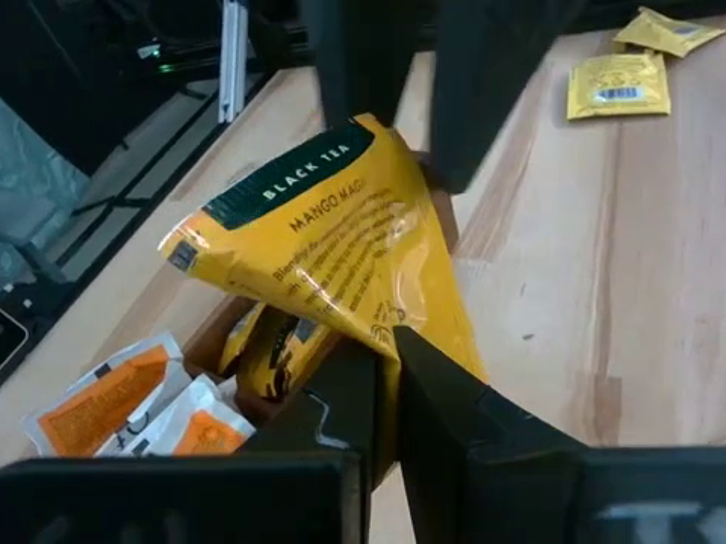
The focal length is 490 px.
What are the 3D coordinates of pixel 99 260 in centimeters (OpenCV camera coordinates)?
(-23.1, -1.0, 41.8)

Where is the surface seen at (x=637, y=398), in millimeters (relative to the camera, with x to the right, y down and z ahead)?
(119, 55, 217)

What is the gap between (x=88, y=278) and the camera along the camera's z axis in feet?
1.323

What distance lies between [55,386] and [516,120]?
0.387 metres

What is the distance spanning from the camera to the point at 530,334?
0.829 ft

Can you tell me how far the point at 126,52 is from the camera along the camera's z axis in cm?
68.4

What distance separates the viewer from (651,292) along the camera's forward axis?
0.250m

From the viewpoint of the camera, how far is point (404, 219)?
0.109 m

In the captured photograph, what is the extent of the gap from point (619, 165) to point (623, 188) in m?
0.023

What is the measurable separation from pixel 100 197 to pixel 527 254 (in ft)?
8.932

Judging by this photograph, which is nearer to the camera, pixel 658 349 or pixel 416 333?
pixel 416 333

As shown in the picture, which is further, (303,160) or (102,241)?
(102,241)

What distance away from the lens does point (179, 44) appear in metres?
0.699

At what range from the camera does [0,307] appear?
0.339 metres

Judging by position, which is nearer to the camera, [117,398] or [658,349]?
[117,398]

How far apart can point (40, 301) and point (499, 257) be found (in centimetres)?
35.0

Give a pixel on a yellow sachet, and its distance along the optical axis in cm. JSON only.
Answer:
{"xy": [333, 248], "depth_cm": 9.3}

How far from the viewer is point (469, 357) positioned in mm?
115
